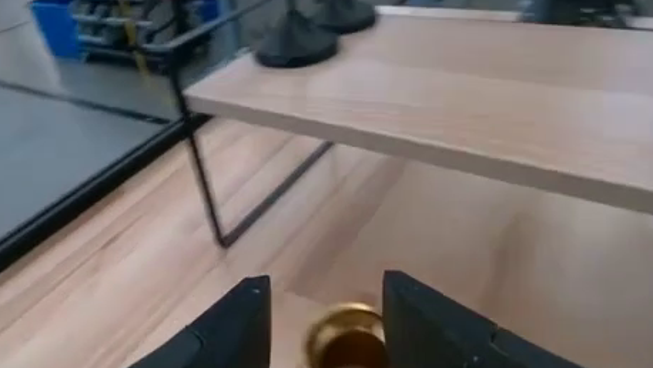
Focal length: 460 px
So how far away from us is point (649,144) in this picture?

23.3 cm

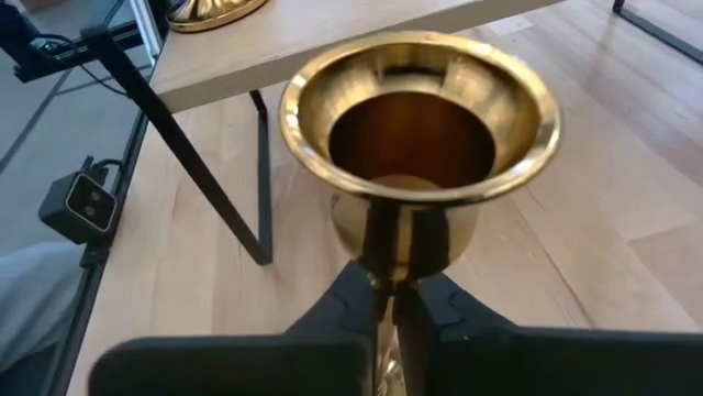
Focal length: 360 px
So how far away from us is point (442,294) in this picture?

7.3 cm

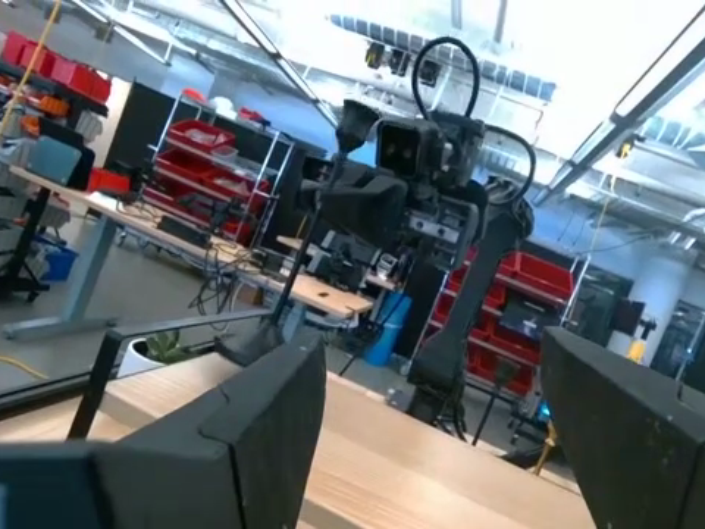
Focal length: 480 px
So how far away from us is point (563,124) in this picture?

384.4 cm

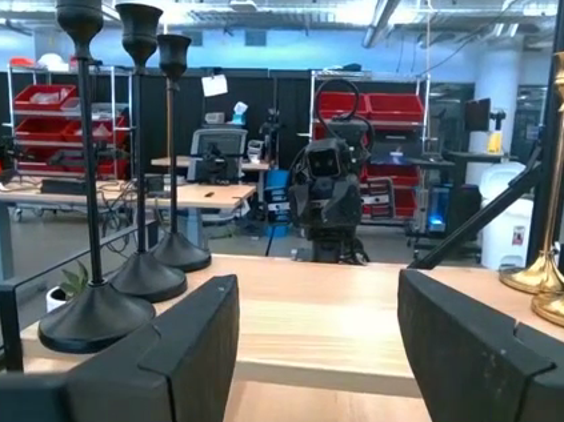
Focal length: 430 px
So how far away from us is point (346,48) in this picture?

474.7 cm

